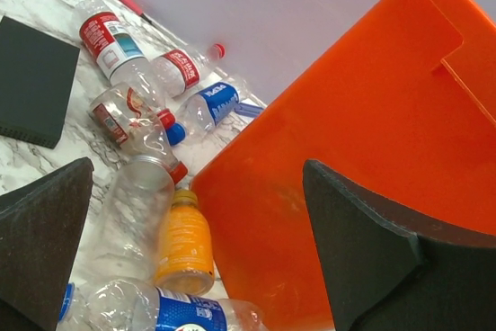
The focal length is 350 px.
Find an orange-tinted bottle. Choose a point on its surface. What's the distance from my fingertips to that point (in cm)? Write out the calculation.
Where the fingertips would meet: pixel (197, 168), depth: about 14.9 cm
Orange-tinted bottle: pixel (185, 262), depth: about 36.0 cm
Forward = object depth - fingertip depth = 36.0 - 14.9 = 21.1 cm
Right of the fingertips: about -2.2 cm
Down from the fingertips: about 12.3 cm
Straight-line distance = sqrt(forward^2 + right^2 + down^2) = sqrt(21.1^2 + (-2.2)^2 + 12.3^2) = 24.5 cm
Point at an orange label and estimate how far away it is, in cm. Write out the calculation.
Location: (185, 240)
Edges: (161, 242), (210, 241)
Span in pixels = sqrt((210 - 161)^2 + (242 - 241)^2) = 49 px
Real span: about 5.5 cm
Distance = focal length * real span / span in pixels = 350 * 5.5 / 49 = 39.3 cm
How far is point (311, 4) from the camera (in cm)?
64.8
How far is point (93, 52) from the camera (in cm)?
50.7
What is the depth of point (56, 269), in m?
0.11
